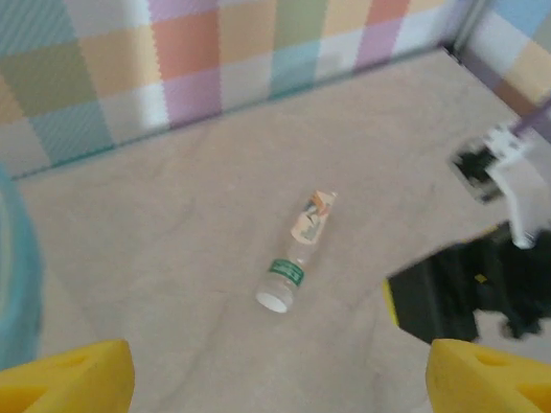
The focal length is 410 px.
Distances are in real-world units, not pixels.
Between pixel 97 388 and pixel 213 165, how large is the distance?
1.728 feet

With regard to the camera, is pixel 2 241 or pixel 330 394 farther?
pixel 330 394

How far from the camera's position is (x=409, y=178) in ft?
2.007

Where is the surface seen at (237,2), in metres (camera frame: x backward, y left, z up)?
(-0.530, 0.049, 0.265)

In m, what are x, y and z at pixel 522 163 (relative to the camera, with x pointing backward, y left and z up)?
(-0.264, -0.160, 0.028)

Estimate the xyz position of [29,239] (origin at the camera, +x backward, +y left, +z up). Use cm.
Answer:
(-19.9, 12.0, -1.6)

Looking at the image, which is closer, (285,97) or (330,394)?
(330,394)

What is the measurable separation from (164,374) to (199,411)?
53 mm

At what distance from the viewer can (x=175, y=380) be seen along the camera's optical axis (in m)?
0.432

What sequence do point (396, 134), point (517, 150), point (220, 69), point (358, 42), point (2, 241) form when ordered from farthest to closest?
point (358, 42) > point (396, 134) > point (220, 69) > point (517, 150) > point (2, 241)

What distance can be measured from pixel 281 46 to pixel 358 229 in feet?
0.990

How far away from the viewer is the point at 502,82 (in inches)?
31.15

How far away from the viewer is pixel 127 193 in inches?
21.80

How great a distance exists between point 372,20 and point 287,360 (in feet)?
1.805

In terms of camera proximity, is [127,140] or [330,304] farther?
[127,140]

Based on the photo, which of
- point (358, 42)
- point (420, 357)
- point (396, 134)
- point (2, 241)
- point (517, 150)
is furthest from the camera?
point (358, 42)

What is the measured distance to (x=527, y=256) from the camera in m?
0.251

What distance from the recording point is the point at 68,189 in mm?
549

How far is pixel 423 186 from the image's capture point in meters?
0.607

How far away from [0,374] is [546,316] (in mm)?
281

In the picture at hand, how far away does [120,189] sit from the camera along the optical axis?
55.6cm

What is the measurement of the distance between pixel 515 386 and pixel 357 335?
42.9cm

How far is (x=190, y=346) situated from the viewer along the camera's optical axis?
45.2cm
